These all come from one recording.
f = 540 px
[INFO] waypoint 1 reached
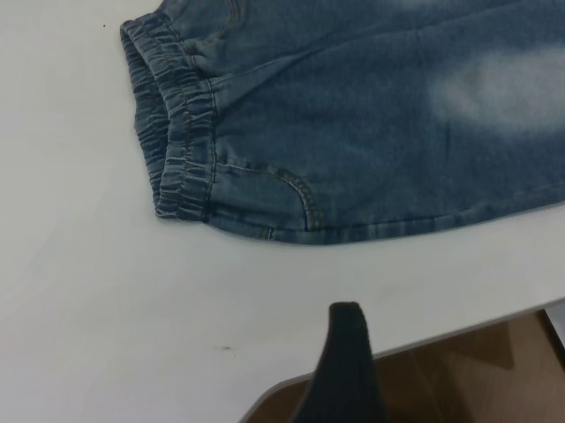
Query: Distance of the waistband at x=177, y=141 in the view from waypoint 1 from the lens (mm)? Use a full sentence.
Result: The waistband at x=177, y=141 in the view from waypoint 1 lies at roughly 420 mm from the camera.
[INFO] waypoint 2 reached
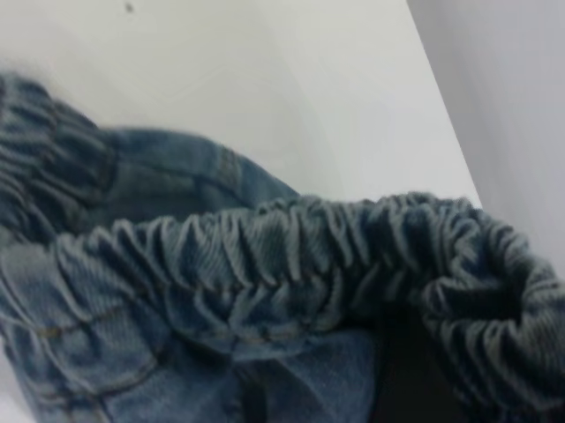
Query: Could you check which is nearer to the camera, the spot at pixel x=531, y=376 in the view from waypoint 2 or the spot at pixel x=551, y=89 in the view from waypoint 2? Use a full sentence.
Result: For the spot at pixel x=531, y=376 in the view from waypoint 2 versus the spot at pixel x=551, y=89 in the view from waypoint 2, closer to the camera is the spot at pixel x=531, y=376 in the view from waypoint 2.
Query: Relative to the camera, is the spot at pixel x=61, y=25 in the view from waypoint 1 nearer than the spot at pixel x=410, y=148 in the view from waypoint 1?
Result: No.
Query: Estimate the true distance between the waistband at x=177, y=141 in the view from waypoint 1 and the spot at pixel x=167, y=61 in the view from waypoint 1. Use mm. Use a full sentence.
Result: The estimated distance from the spot at pixel x=167, y=61 in the view from waypoint 1 to the waistband at x=177, y=141 in the view from waypoint 1 is 79 mm.
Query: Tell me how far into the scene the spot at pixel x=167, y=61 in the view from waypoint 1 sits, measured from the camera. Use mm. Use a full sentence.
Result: From where the picture was taken, the spot at pixel x=167, y=61 in the view from waypoint 1 is about 452 mm away.
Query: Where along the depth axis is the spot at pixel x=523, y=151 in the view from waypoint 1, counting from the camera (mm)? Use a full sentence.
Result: The distance between the lens and the spot at pixel x=523, y=151 in the view from waypoint 1 is 427 mm.
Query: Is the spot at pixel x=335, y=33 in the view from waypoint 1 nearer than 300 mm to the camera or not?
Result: No.
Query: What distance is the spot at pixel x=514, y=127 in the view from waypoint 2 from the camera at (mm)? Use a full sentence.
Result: The spot at pixel x=514, y=127 in the view from waypoint 2 sits 397 mm from the camera.
